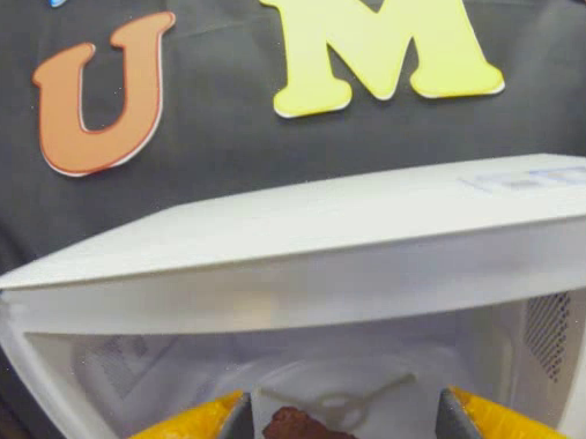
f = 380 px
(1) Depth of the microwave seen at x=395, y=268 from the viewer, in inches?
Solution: 3.9
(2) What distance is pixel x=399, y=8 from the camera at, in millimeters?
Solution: 514
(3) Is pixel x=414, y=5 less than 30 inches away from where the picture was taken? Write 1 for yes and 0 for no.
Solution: 1
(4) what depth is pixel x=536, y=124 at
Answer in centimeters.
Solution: 47.7
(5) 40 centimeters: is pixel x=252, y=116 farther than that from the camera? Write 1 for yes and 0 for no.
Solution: 1
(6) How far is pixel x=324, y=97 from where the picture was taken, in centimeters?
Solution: 54.3
